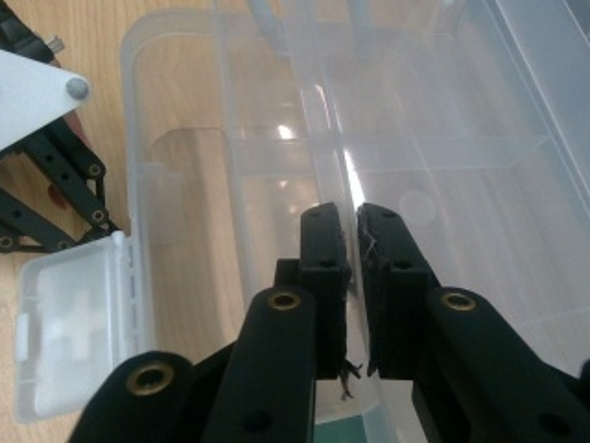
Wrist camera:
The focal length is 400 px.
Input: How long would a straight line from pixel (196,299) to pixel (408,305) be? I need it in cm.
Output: 20.6
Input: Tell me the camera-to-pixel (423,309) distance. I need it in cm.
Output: 7.4
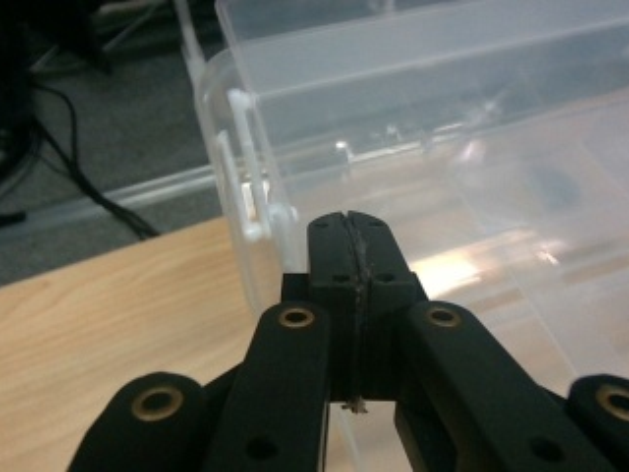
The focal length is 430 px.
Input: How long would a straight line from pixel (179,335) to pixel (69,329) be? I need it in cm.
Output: 8.3
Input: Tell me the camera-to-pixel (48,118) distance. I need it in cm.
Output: 132.5
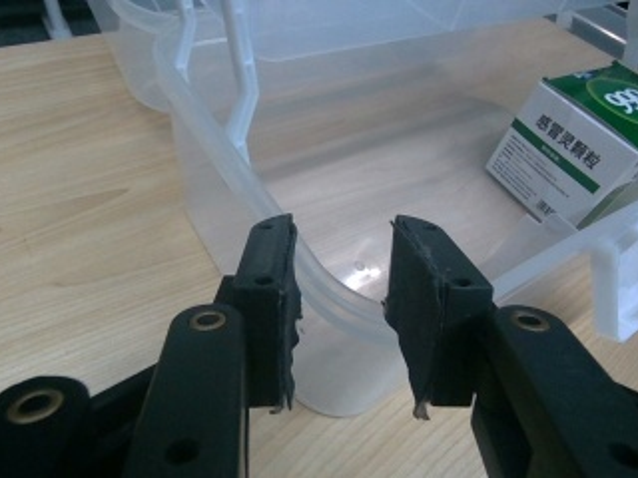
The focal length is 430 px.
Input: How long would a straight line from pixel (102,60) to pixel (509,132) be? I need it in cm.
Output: 32.1
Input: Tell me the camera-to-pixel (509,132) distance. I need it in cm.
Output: 30.6
